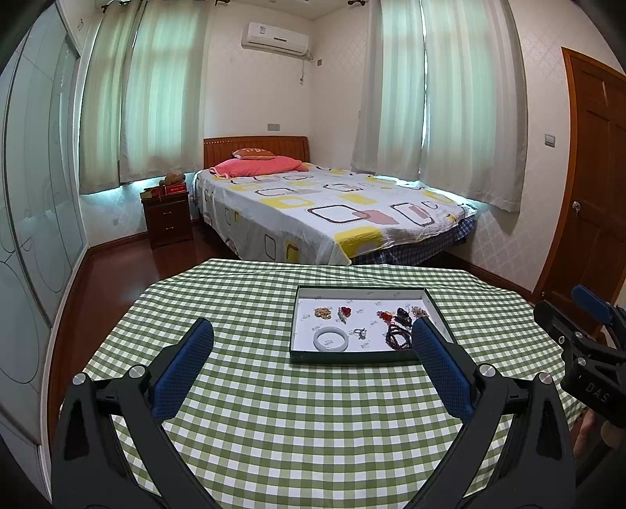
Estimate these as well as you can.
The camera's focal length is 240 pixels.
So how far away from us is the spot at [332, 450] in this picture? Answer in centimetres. Approx. 25.1 centimetres.
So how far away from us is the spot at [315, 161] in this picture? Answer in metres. Approx. 2.915 metres.
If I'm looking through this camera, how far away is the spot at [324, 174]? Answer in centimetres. Approx. 221.2 centimetres.
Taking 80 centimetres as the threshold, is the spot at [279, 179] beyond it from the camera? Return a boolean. True
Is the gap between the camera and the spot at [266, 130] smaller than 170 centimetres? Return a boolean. False
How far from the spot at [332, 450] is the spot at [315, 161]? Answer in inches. Approx. 119.1 inches.
